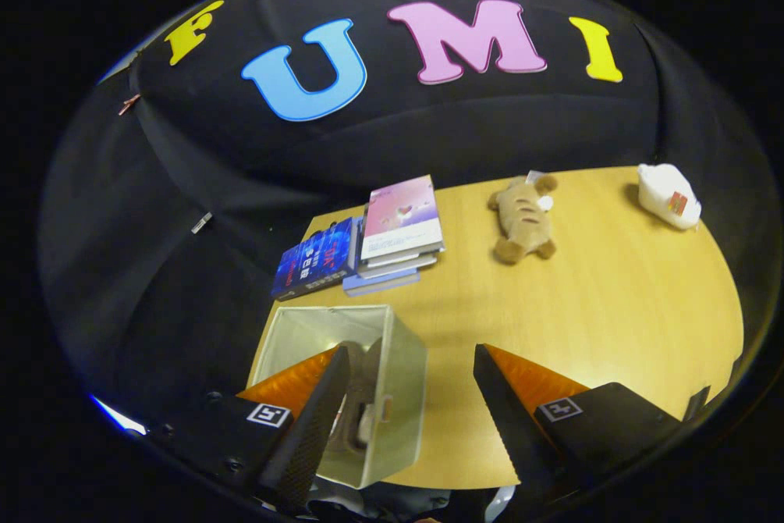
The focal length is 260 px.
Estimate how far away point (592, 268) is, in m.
0.40
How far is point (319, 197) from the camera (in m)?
0.86
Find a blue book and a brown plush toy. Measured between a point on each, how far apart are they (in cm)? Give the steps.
Blue book: pixel (359, 286), depth ≈ 53.4 cm
Brown plush toy: pixel (525, 223), depth ≈ 46.1 cm
Gap across the image ≈ 36.4 cm
Depth gap = 53.4 - 46.1 = 7.3 cm
Total distance = √(gap across the image² + depth gap²) = √(36.4² + 7.3²) = 37.1 cm
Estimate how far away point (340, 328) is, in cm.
38.2
